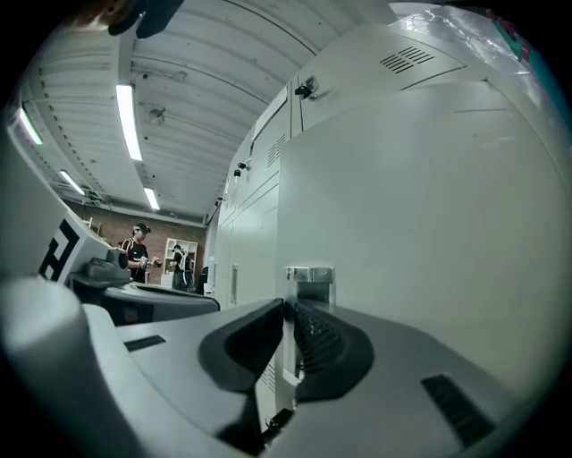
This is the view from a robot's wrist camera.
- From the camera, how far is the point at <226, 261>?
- around 42 centimetres
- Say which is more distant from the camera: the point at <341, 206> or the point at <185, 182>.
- the point at <185, 182>
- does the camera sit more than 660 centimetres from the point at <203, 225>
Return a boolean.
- false
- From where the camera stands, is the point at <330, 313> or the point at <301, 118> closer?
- the point at <330, 313>
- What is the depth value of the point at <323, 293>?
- around 11 centimetres
